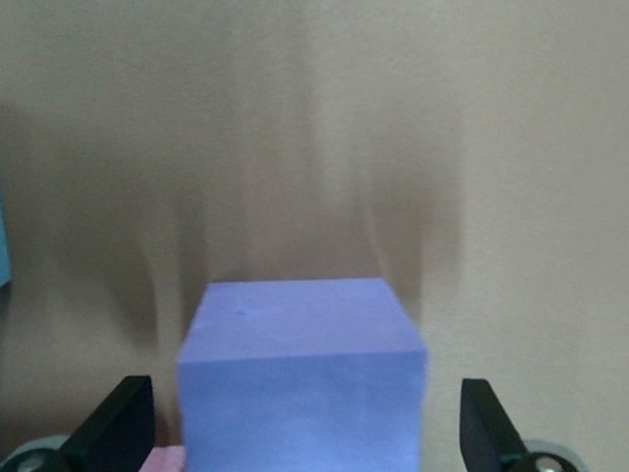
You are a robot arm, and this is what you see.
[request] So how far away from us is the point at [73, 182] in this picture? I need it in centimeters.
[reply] Approximately 16.6 cm.
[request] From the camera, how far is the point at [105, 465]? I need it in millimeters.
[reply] About 127 mm.
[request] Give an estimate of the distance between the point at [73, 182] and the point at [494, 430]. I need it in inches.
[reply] Straight line: 5.5 in.
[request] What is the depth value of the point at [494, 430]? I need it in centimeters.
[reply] It's roughly 12.0 cm from the lens.
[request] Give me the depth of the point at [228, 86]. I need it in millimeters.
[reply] The camera is 163 mm from the point at [228, 86].
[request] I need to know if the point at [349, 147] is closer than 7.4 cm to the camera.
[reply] No
